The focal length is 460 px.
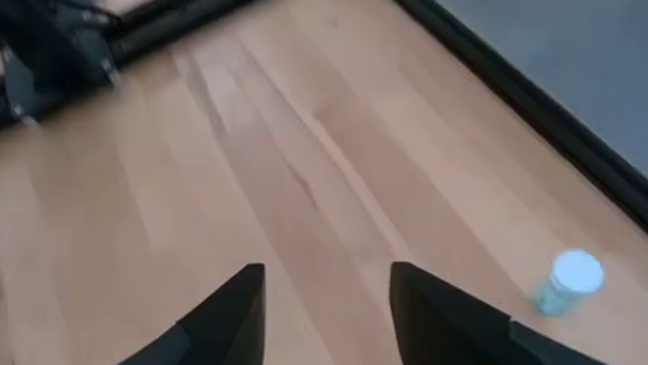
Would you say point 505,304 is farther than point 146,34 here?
No

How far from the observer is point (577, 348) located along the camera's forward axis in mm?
308

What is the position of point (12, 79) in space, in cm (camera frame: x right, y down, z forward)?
(-36.0, -11.9, 50.8)

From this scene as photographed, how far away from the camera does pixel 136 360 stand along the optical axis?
0.194 feet

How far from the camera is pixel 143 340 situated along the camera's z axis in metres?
0.352

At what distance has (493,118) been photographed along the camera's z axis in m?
0.415

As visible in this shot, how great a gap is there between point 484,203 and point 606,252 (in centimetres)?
9.0

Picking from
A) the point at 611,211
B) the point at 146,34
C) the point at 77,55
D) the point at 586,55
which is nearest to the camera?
the point at 611,211

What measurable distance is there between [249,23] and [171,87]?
11.9cm

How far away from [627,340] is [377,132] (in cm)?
24.5

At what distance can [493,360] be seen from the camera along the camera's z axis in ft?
0.217

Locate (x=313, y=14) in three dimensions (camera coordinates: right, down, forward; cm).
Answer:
(-1.3, -18.9, 52.6)

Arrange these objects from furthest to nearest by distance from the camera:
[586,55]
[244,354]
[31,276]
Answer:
[586,55]
[31,276]
[244,354]

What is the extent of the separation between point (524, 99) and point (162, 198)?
0.336 metres

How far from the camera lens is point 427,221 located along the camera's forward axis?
37.2cm

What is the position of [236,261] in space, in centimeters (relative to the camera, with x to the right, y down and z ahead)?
(-7.3, 6.6, 37.8)

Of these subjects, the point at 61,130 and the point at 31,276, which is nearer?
the point at 31,276

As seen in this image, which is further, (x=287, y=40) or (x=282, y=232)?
(x=287, y=40)

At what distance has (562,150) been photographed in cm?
38.4

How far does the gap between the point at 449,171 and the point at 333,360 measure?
18.2cm

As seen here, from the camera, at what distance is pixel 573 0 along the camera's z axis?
1.732m

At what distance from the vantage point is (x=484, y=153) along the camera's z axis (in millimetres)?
398

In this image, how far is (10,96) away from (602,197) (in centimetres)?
59.4
